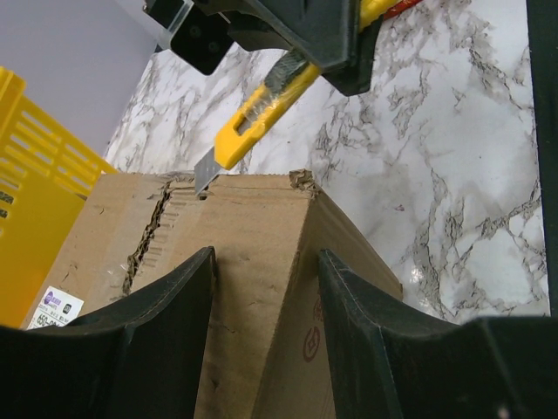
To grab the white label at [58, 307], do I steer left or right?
The answer is left.
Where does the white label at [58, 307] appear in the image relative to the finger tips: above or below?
In the image, the white label at [58, 307] is below the finger tips.
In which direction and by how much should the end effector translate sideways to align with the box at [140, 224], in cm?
7.3 centimetres left.
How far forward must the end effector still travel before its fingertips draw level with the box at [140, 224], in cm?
About 3.7 centimetres.
